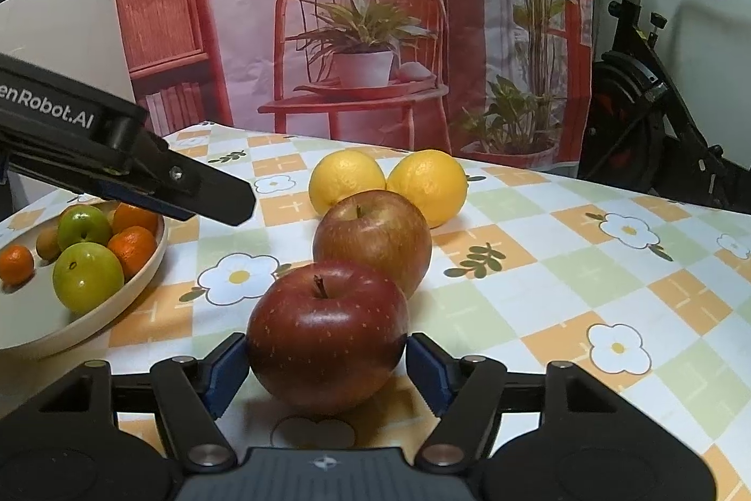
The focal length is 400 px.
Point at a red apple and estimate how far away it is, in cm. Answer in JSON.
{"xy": [328, 329], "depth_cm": 11.5}
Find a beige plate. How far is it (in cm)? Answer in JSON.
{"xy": [26, 322], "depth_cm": 22.3}
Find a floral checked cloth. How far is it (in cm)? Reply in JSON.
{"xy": [628, 286], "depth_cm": 20.1}
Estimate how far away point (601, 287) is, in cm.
20.4
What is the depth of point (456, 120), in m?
0.958
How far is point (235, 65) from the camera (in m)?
0.793
